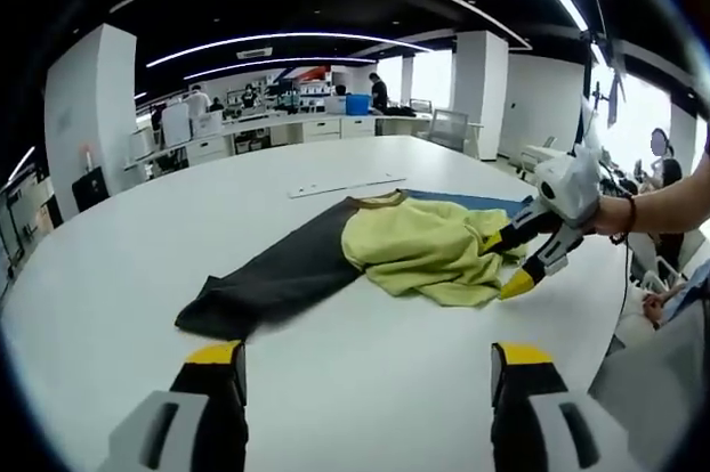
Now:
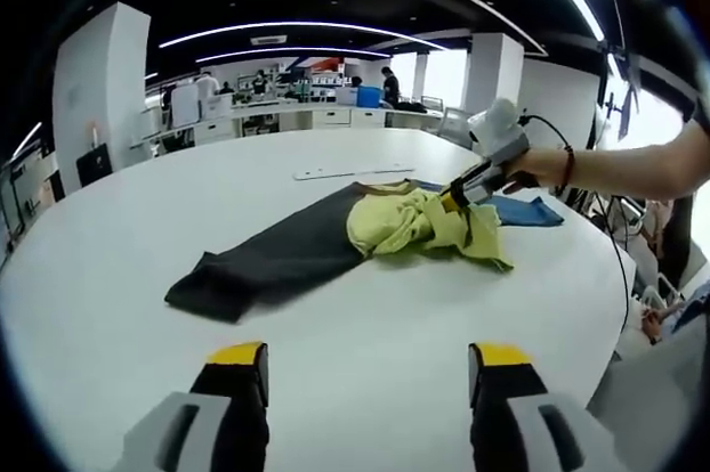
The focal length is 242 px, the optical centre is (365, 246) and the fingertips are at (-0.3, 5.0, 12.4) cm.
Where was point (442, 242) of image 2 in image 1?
[436, 251]
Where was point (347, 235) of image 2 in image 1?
[342, 251]
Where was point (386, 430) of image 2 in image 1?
[391, 434]
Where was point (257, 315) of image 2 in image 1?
[263, 334]
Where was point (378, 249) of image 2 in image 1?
[373, 263]
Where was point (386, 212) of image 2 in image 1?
[379, 225]
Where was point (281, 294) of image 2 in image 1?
[284, 313]
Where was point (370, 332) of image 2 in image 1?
[370, 343]
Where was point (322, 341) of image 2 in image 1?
[325, 354]
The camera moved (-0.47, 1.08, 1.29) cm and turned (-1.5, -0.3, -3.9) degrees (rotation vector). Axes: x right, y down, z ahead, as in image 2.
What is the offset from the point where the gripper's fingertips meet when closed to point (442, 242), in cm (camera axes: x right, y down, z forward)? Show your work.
Same point in image 1: (436, 251)
Lens distortion: small
Without the rotation = (436, 251) rotated by (1.5, 0.3, 3.9) degrees = (437, 250)
Shift in y = 250 - 242 = 8 px, too small to triangulate
Depth ≈ 29.7 cm
Right of the camera ≈ 9.8 cm
Down from the camera ≈ -0.5 cm
Offset = (right, down, depth) - fingertips = (9.8, -0.5, 29.7) - (-0.3, 5.0, 12.4) = (10.1, -5.5, 17.3) cm
Between the fingers? no
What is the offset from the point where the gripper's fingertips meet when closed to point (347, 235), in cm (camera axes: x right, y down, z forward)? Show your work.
Same point in image 1: (342, 251)
Lens distortion: small
Without the rotation = (342, 251) rotated by (1.5, 0.3, 3.9) degrees = (343, 243)
Shift in y = 243 - 235 = 8 px, too small to triangulate
Depth ≈ 31.3 cm
Right of the camera = (x - centre x) · depth / focal length = (347 - 365) · 31.3 / 242 = -2.3 cm
Down from the camera = (y - centre y) · depth / focal length = (235 - 246) · 31.3 / 242 = -1.4 cm
Offset = (right, down, depth) - fingertips = (-2.3, -1.4, 31.3) - (-0.3, 5.0, 12.4) = (-2.0, -6.4, 18.9) cm
Between the fingers? no
